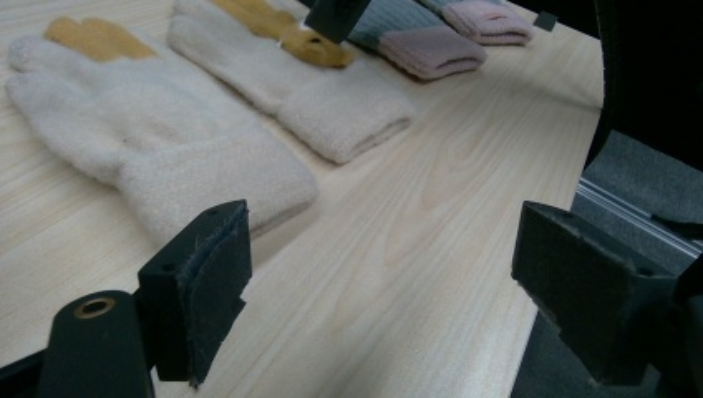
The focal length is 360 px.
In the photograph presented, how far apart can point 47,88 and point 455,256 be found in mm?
222

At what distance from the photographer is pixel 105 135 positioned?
0.531ft

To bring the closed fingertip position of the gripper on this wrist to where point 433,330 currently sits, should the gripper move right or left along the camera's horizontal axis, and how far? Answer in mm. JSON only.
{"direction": "right", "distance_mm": 25}

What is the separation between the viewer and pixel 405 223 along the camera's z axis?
183mm

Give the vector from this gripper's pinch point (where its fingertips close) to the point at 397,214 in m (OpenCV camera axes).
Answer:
(0.014, 0.001, 0.072)

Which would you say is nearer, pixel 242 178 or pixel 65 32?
pixel 242 178

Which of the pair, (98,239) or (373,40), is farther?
(373,40)

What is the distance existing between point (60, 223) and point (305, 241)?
0.340ft

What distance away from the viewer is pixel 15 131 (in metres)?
0.18

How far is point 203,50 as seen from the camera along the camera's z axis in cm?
24.1

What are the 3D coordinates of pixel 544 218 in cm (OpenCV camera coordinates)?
(4.6, 0.5, 8.6)

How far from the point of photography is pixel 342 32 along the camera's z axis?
0.20 meters

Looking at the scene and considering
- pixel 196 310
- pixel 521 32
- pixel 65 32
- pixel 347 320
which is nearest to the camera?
pixel 196 310

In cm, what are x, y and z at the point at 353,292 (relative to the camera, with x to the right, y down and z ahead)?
(0.1, 4.0, 15.4)

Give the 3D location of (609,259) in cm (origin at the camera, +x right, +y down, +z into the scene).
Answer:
(5.0, 1.2, 6.9)

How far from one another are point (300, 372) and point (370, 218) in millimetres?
79

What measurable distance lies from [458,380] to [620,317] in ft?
0.29

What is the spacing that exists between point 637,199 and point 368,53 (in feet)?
4.51

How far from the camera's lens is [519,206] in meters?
0.20

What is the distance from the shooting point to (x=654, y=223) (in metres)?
1.18

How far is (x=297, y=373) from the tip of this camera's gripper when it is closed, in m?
0.07

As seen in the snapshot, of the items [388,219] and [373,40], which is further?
[373,40]

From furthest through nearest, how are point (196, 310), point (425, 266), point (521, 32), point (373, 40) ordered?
point (521, 32)
point (373, 40)
point (425, 266)
point (196, 310)

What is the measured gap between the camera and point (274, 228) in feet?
0.55

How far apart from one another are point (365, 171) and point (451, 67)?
0.13 meters

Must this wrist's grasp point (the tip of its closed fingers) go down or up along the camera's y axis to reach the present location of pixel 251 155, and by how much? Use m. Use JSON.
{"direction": "up", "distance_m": 0.029}

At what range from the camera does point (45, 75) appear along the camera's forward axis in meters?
0.19
